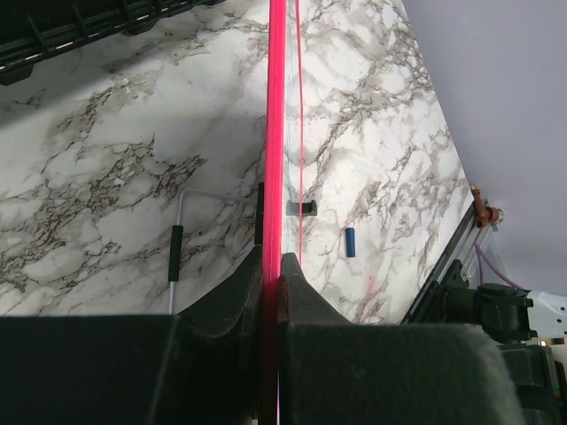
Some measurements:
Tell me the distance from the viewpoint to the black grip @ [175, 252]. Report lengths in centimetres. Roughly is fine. The black grip @ [175, 252] sits about 33 centimetres away.
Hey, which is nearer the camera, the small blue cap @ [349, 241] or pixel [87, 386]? The nearer one is pixel [87, 386].
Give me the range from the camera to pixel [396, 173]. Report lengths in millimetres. Estimated at 596 millimetres.
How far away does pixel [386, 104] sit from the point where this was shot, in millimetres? 596 millimetres or so.
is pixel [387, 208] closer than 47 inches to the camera yes
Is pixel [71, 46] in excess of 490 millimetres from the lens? no
